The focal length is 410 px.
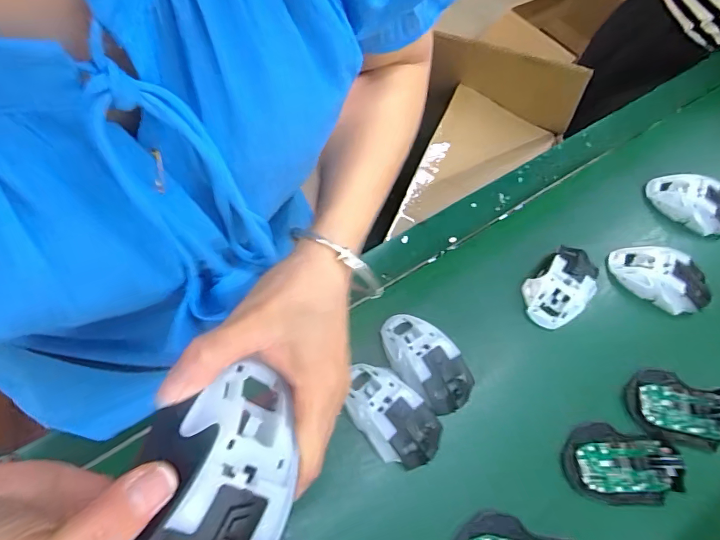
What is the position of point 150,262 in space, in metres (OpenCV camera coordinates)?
(-0.094, -0.003, 0.181)

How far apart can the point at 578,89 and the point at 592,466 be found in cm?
44.6

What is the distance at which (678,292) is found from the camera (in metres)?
0.50

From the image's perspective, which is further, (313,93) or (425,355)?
(425,355)

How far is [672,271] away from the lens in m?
0.51

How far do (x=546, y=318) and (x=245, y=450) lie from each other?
0.40 meters

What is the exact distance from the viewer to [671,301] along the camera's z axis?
0.51m

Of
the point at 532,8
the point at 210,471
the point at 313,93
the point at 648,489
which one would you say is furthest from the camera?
the point at 532,8

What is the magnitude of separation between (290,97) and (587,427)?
450 mm

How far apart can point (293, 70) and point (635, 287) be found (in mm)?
512

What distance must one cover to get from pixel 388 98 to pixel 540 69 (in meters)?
0.35

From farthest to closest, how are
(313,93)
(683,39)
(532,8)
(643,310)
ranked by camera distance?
(532,8)
(683,39)
(643,310)
(313,93)

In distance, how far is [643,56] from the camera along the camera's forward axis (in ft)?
2.79

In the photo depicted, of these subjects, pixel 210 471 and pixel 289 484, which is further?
pixel 289 484

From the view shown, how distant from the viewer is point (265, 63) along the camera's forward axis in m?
0.16

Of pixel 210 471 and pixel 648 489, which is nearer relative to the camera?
pixel 210 471

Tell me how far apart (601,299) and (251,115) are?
50.0cm

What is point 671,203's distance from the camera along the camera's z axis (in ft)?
1.89

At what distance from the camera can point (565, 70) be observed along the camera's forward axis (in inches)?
20.75

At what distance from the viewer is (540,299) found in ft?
1.62

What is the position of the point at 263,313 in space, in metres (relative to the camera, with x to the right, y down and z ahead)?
(-0.048, 0.022, 0.204)

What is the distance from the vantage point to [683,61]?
30.91 inches

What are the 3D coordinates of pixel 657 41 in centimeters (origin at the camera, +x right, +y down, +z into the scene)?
(57.3, -44.3, 82.8)
